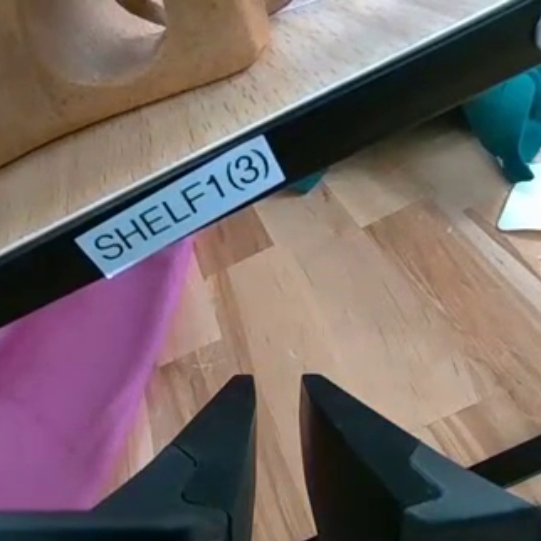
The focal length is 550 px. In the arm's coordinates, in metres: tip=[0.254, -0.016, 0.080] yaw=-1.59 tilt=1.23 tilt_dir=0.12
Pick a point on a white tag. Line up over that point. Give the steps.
White tag: at (241, 175)
Spot straight below the gripper: (282, 394)
Error right in the image: about 0.009 m, after correcting for the viewing angle (in raw pixels, the point is left of the landing spot)
Error up in the image: about 0.005 m
Image right, in the arm's axes = (cos(yaw), sin(yaw)) = (cos(-1.59), sin(-1.59)) = (-0.019, -1.000)
Image up, in the arm's axes = (-sin(yaw), cos(yaw)) = (1.000, -0.019)
Move = error right * image right + error up * image up = 0.009 * (-0.019, -1.000) + 0.005 * (1.000, -0.019) = (0.005, -0.009) m
Goal = tip + move = (0.254, -0.016) + (0.005, -0.009) = (0.259, -0.025) m
Length of the move = sqrt(0.005^2 + (-0.009)^2) = 0.010 m
Lined up to begin with (within 0.02 m)? 0.010 < 0.02, so yes
